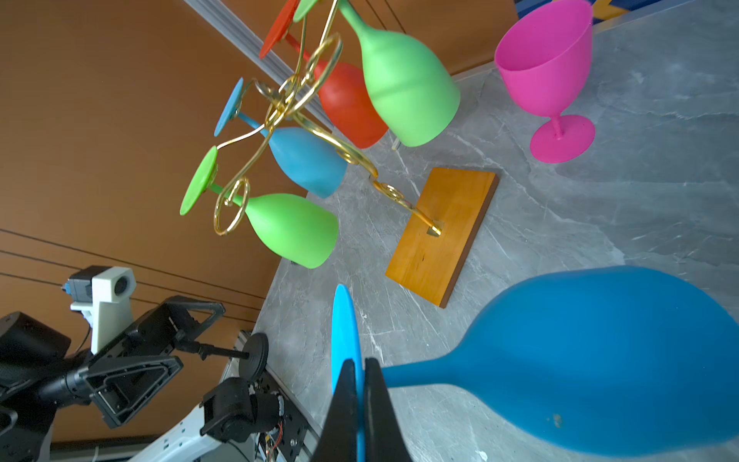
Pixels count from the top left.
### The spot at pixel (331, 105) — depth?
A. 8.2 inches
B. 13.2 inches
C. 21.2 inches
B. 13.2 inches

### The spot at pixel (597, 370) — depth?
A. 16.9 inches
B. 8.2 inches
C. 3.9 inches
C. 3.9 inches

### The spot at pixel (652, 395) — depth?
A. 1.8 inches
B. 7.7 inches
C. 3.8 inches
C. 3.8 inches

### The spot at pixel (432, 92) — depth?
A. 10.3 inches
B. 14.8 inches
C. 30.7 inches
D. 21.4 inches
A. 10.3 inches

